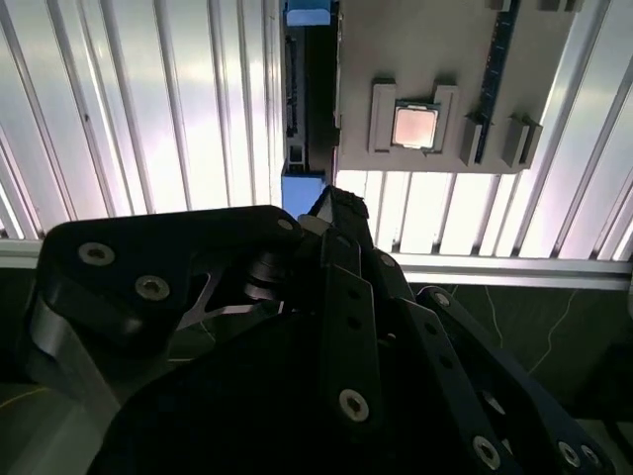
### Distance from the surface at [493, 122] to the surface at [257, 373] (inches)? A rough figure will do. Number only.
12

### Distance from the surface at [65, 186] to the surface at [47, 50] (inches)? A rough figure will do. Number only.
5

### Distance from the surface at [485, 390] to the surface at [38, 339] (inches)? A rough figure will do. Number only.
4

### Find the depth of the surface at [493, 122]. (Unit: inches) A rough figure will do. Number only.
12

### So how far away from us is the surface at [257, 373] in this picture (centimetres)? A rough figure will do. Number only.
7

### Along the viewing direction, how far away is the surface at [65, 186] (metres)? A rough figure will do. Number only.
0.37

